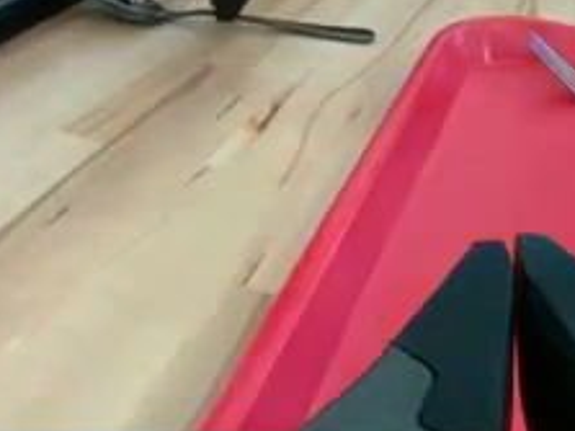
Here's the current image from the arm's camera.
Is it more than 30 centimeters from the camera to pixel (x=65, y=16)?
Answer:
yes
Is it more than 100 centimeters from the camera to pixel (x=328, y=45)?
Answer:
no
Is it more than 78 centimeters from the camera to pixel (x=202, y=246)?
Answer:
no
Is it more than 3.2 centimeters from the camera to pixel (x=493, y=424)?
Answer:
yes
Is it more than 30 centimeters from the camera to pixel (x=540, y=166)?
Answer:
yes
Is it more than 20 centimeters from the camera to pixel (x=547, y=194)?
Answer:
yes
